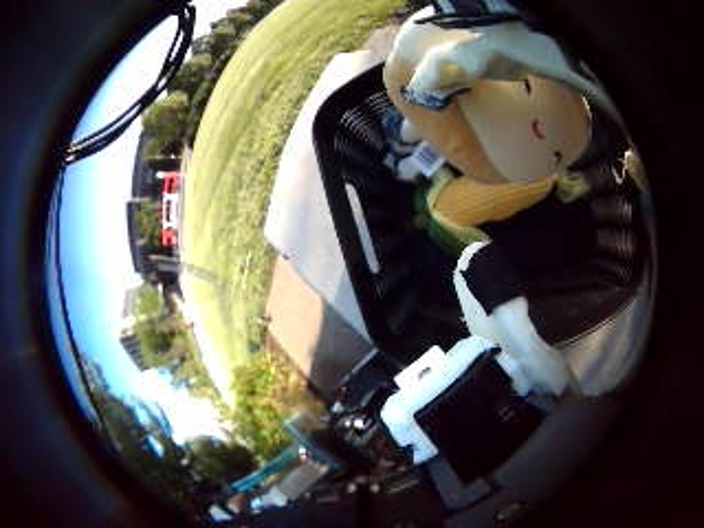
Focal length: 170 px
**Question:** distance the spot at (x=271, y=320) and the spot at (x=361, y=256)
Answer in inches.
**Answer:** That's roughly 75.9 inches.

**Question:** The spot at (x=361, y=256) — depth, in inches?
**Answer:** It's roughly 6.8 inches from the lens.

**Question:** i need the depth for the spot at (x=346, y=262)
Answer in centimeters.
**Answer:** It's about 15.6 centimeters away.

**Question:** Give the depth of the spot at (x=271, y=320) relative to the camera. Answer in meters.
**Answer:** I'd estimate 1.725 meters.

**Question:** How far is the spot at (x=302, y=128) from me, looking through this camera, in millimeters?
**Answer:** Maybe 341 millimeters.

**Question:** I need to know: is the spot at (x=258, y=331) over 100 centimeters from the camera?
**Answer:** Yep

